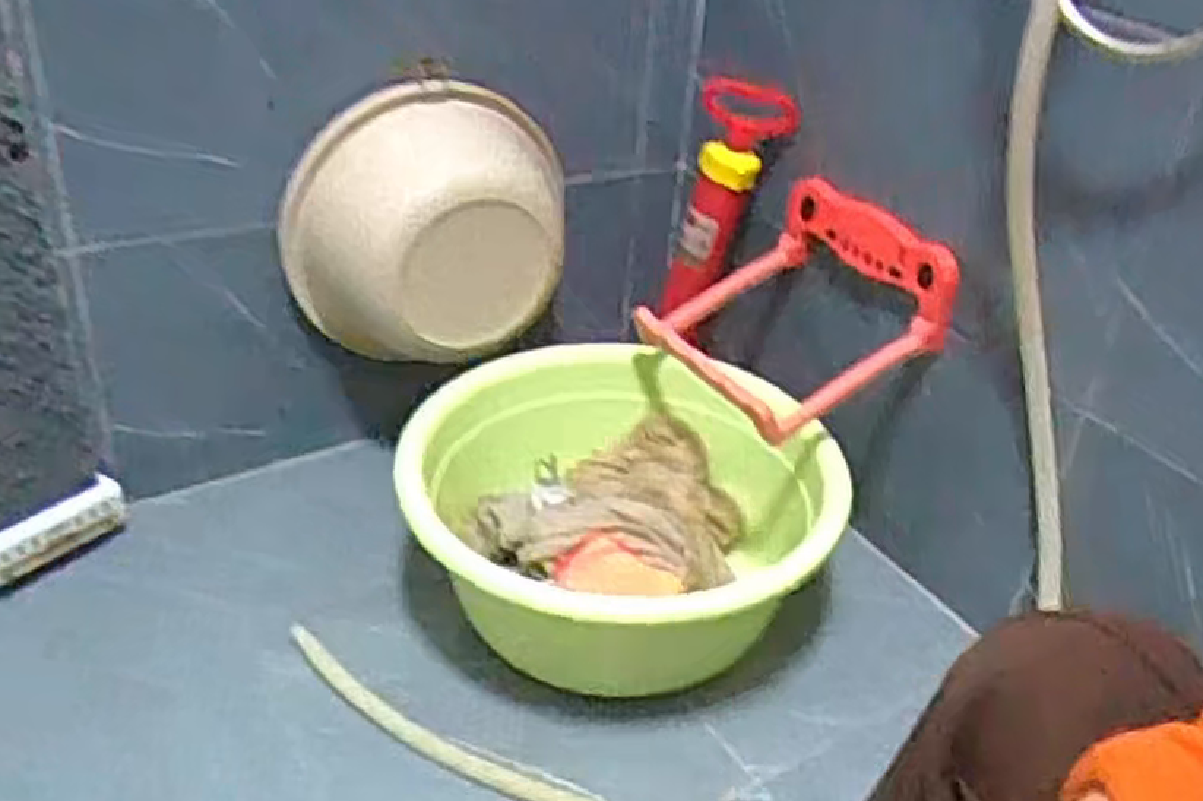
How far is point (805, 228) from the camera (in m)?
0.985
